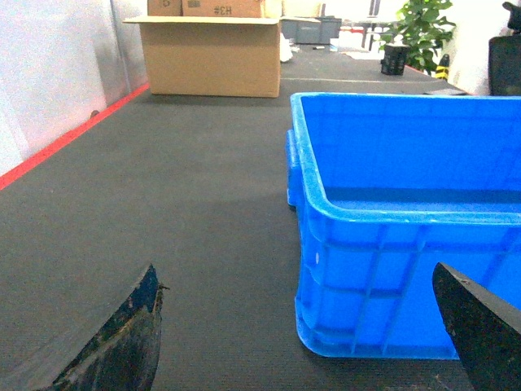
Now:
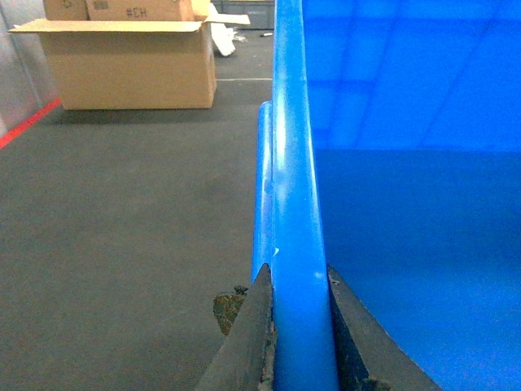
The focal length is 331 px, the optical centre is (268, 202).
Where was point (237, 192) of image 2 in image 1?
hidden
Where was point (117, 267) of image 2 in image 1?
[221, 193]
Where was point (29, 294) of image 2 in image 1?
[155, 204]
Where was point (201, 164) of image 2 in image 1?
[276, 134]
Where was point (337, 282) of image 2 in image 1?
on the gripper
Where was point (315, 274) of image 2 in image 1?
moved
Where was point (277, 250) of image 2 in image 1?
moved
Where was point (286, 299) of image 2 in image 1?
moved
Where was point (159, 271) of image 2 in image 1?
[256, 197]
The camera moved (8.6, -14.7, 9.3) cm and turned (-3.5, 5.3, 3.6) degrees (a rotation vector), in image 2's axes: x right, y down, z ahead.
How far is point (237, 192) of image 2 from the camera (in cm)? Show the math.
In image 1: hidden, so can't triangulate
Depth by eye ≈ 68.6 cm
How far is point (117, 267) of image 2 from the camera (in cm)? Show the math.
In image 1: (221, 193)
Lens distortion: small
Without the rotation = (221, 193) rotated by (3.5, -5.3, -3.6) degrees = (188, 176)
Parallax in y = 176 - 267 = -91 px
Pixels from centre = 176 - 202 = -26 px
Depth = (focal length · move down - pixels from centre · move ahead) / parallax = (331 · (-14.7) - (-26) · 9.3) / (-91) = (-4865.7 - (-241.8)) / (-91) = -4623.9 / (-91) = 50.8 cm
